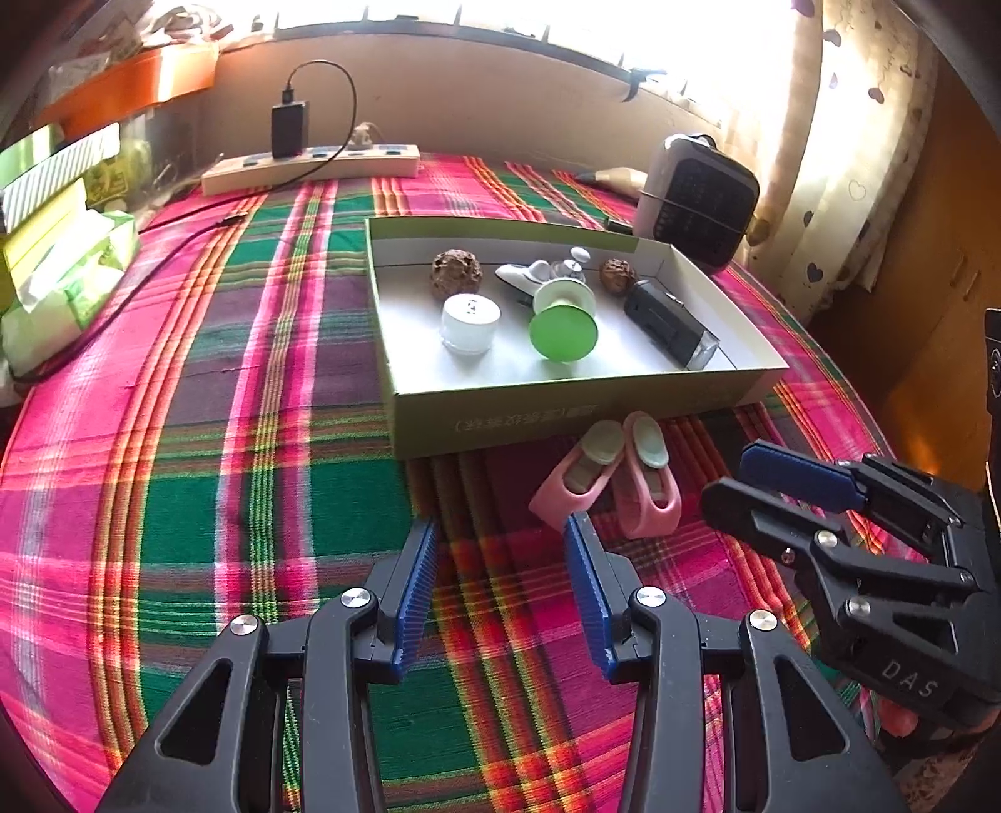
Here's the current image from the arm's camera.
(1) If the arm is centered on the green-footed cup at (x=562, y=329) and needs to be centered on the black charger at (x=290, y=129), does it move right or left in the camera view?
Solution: left
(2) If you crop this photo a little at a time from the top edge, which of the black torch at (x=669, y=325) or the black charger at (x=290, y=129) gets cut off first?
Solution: the black charger
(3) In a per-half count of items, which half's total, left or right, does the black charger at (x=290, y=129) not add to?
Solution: right
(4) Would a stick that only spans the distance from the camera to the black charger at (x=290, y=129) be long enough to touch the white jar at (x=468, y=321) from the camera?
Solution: yes
